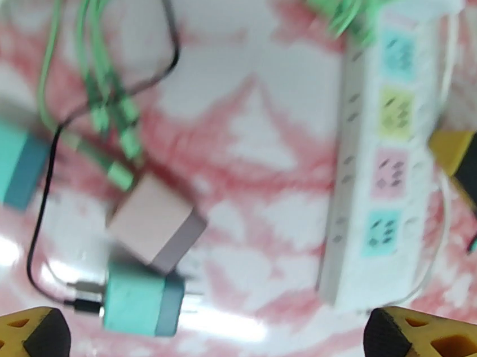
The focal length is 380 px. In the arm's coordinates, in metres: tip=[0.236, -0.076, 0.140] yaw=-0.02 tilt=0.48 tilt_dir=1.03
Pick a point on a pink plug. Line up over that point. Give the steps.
Pink plug: at (158, 221)
Spot straight below the gripper: (141, 218)
Offset right in the picture ≈ 0.009 m
Offset up in the picture ≈ -0.002 m
Picture right, in the arm's axes = (cos(yaw), sin(yaw)) = (cos(-0.02), sin(-0.02)) = (1.000, -0.020)
Picture up, in the arm's axes = (-sin(yaw), cos(yaw)) = (0.020, 1.000)
Move = offset right × picture right + offset up × picture up = 0.009 × (1.000, -0.020) + (-0.002) × (0.020, 1.000) = (0.009, -0.002) m
Goal = tip + move = (0.236, -0.076) + (0.009, -0.002) = (0.245, -0.078) m
Distance to move = √(0.009² + (-0.002)²) = 0.009 m
Lined up to begin with (within 0.02 m)? 0.009 < 0.02, so yes
